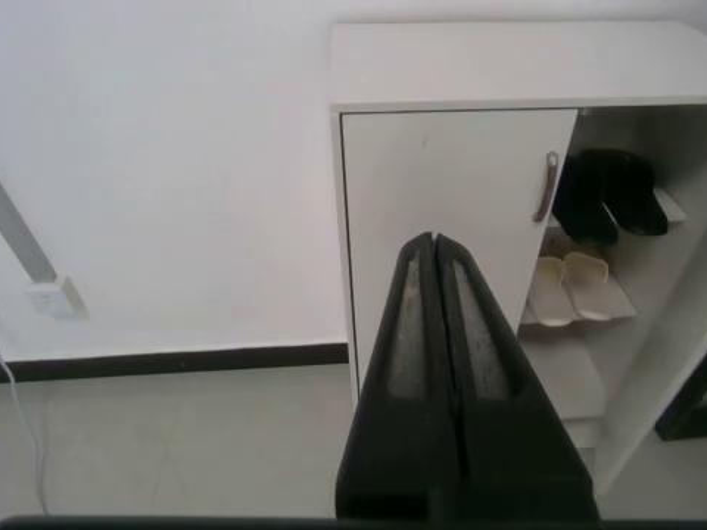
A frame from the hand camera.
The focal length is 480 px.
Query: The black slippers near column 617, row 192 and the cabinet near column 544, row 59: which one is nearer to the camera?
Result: the cabinet
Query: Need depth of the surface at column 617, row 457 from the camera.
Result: 92.0 centimetres
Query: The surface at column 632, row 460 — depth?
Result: 100.5 centimetres
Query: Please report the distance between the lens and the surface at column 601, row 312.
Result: 80.0 centimetres
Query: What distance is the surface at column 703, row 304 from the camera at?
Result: 65.7 centimetres
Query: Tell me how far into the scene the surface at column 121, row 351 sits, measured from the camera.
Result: 114.2 centimetres
